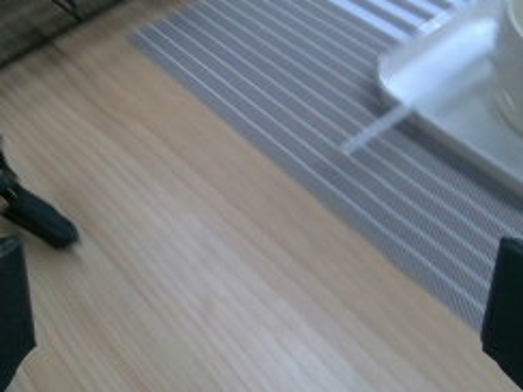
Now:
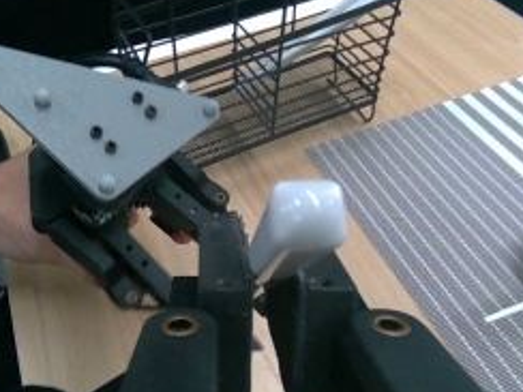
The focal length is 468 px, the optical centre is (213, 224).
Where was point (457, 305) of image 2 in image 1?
[315, 151]
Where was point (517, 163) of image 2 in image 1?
[350, 6]
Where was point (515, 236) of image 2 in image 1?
[361, 73]
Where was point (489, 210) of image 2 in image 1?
[331, 55]
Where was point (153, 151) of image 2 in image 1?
moved
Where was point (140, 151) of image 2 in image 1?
moved
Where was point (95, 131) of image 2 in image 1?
moved
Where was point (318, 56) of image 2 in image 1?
out of view
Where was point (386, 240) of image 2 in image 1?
[231, 107]
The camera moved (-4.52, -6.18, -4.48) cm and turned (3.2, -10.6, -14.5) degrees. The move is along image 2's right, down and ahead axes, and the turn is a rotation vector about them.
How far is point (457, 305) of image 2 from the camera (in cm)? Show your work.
In image 1: (315, 151)
Lens distortion: small
With the camera's turn undone = (315, 151) rotated by (-3.2, 10.6, 14.5) degrees = (422, 214)
Shift in y = 214 − 305 = -91 px
Pixels from centre = 214 − 224 = -10 px
Depth = (focal length × move down − pixels from centre × move ahead) ÷ shift = (468 × (-6.18) − (-10) × (-4.48)) ÷ (-91) = (-2892.24 − 44.8) ÷ (-91) = -2937.04 ÷ (-91) = 32.3 cm
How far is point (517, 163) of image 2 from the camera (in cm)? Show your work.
In image 1: (350, 6)
Lens distortion: small
With the camera's turn undone = (350, 6) rotated by (-3.2, 10.6, 14.5) degrees = (497, 74)
Shift in y = 74 − 163 = -89 px
Pixels from centre = 74 − 224 = -150 px
Depth = (focal length × move down − pixels from centre × move ahead) ÷ shift = (468 × (-6.18) − (-150) × (-4.48)) ÷ (-89) = (-2892.24 − 672) ÷ (-89) = -3564.24 ÷ (-89) = 40.0 cm
